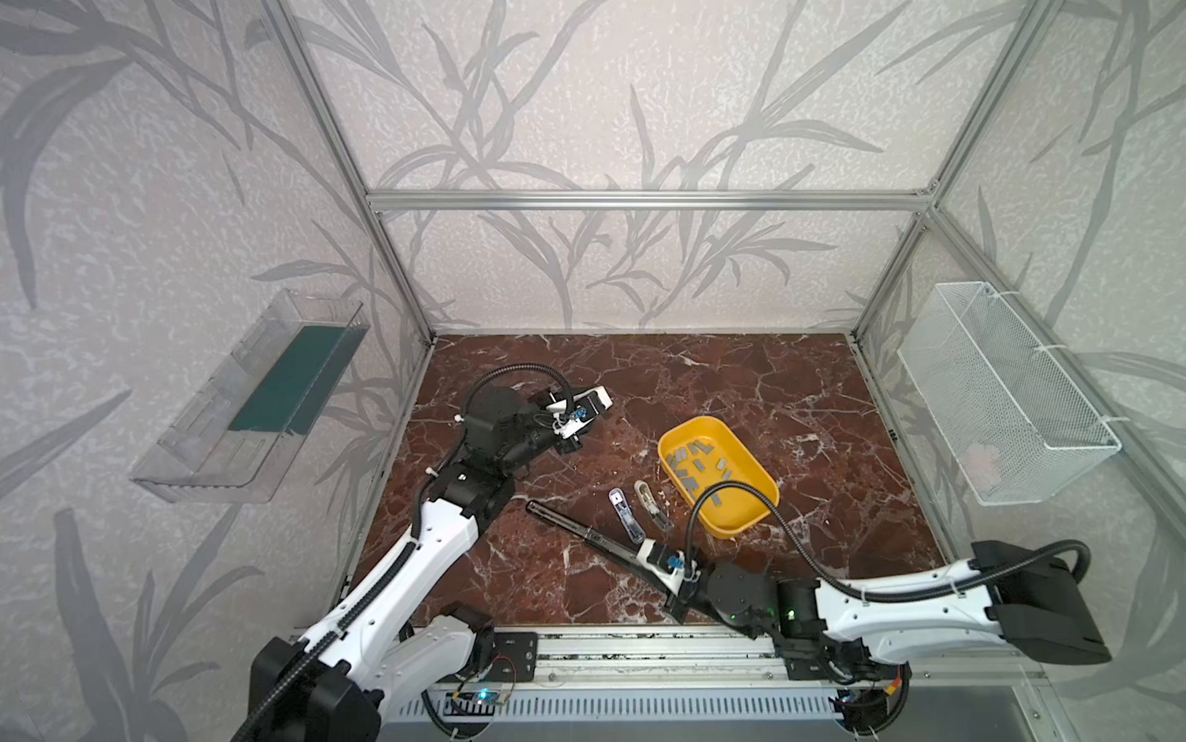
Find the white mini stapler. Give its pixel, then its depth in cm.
(650, 503), 90.7 cm
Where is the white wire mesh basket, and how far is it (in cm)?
(1038, 443), 60.9 cm
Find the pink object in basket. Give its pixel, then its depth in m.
(983, 462), 0.745 m
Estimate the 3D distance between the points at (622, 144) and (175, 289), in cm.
73.8
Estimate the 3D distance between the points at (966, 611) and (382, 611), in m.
0.58
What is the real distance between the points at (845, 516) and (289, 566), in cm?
102.9
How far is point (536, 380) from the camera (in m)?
1.14
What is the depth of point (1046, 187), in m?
0.74
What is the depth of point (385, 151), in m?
0.90
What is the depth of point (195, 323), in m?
0.60
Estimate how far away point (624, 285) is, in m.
1.17
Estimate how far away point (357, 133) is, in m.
0.87
